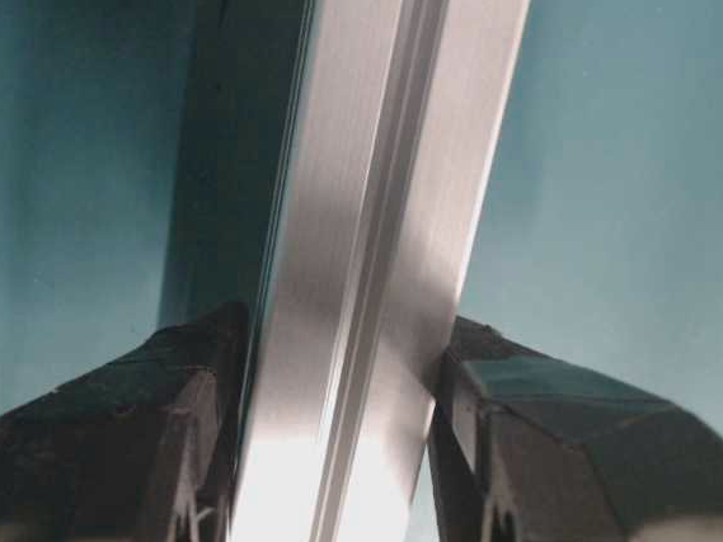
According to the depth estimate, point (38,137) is 0.176 m from the camera.
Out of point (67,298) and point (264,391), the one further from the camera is point (67,298).
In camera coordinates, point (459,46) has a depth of 0.115 m.
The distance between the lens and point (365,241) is 0.122 m.
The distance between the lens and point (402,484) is 0.131 m.
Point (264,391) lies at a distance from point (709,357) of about 0.134 m.
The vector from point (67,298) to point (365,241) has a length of 0.095 m.
